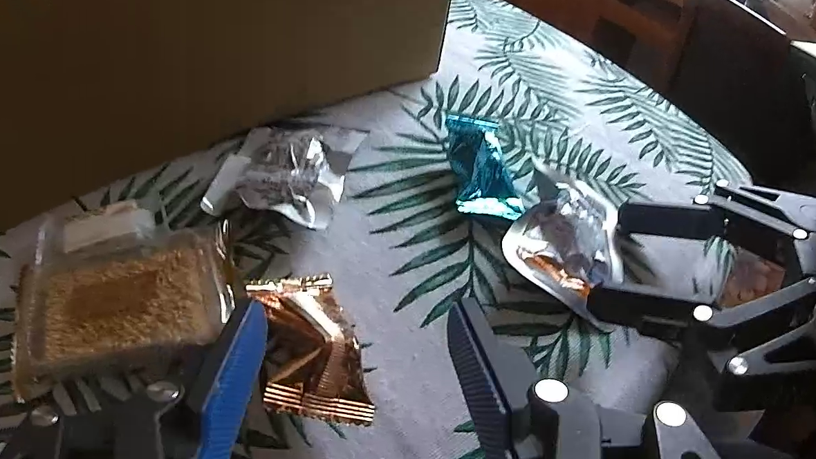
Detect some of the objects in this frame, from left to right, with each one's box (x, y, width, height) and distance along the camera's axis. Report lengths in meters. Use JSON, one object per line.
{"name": "clear plastic food package", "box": [12, 202, 224, 198], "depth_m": 0.137}
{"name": "silver foil pouch", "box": [201, 125, 166, 105], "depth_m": 0.185}
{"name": "copper foil candy wrapper", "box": [247, 274, 128, 152], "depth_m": 0.125}
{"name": "blue foil candy wrapper", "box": [446, 115, 79, 106], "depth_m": 0.199}
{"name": "silver foil pouch", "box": [502, 167, 121, 163], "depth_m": 0.170}

